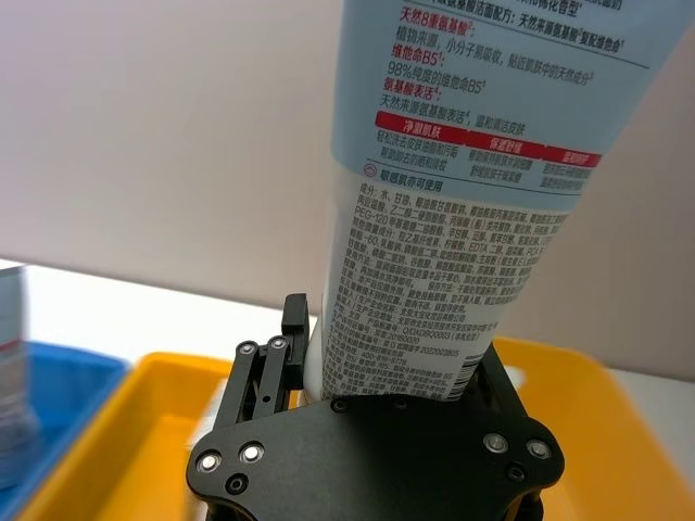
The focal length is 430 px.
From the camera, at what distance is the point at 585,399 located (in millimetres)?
376

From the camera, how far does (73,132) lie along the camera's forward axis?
0.457 metres

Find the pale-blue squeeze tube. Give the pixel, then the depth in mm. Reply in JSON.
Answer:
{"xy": [456, 163], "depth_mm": 88}

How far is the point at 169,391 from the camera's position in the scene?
0.371 metres

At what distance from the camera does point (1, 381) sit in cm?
25.6

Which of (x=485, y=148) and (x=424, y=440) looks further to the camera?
(x=424, y=440)

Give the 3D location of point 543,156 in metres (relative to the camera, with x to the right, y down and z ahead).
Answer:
(0.040, -0.021, 0.087)

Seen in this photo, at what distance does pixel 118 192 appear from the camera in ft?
1.599

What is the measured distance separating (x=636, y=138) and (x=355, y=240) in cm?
39.5

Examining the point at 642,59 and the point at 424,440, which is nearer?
the point at 642,59

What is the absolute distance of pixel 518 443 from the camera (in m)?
0.109

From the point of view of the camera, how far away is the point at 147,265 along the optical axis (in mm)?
537

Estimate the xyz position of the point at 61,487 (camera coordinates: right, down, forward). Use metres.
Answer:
(-0.167, 0.133, 0.245)

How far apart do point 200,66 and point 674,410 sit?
0.631 metres

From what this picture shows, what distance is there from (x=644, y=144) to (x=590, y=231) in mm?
92

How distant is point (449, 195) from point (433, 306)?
0.030 m

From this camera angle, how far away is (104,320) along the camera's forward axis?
19.09 inches

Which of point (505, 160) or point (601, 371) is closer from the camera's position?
point (505, 160)
